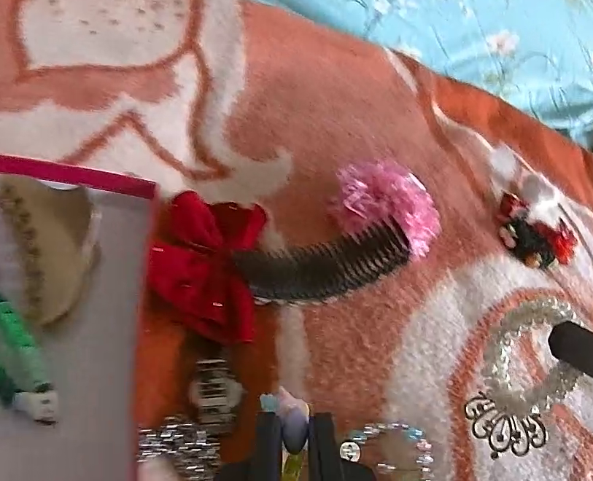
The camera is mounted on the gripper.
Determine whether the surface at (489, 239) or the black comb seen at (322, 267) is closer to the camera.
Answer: black comb seen at (322, 267)
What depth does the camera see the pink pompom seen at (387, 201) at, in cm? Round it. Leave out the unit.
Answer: 35
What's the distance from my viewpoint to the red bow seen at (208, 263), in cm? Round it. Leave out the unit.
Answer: 29
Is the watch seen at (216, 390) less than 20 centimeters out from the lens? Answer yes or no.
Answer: No.
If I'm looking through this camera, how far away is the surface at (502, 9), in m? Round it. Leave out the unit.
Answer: 0.59
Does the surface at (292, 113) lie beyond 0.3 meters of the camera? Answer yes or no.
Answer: Yes.
